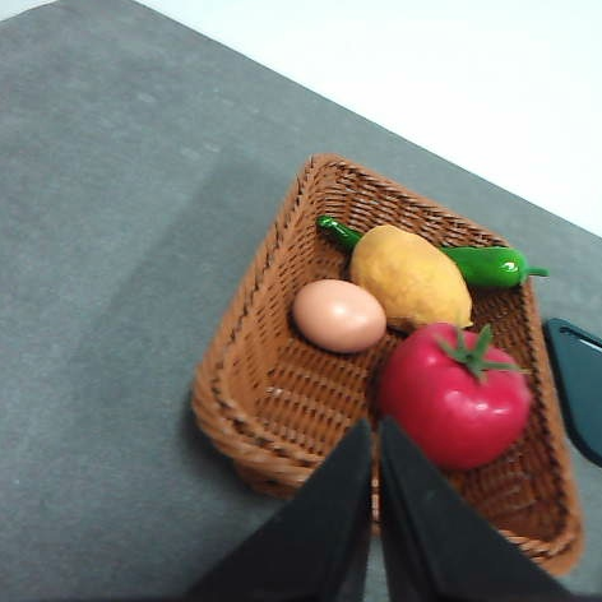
Q: Measured only along the gripper's pointing direction, how far away from the fingertips is the yellow fruit at (410, 278), in cm?
A: about 24.8 centimetres
Q: Does aligning the hand with the yellow fruit at (410, 278) involve moving right? Yes or no?
A: yes
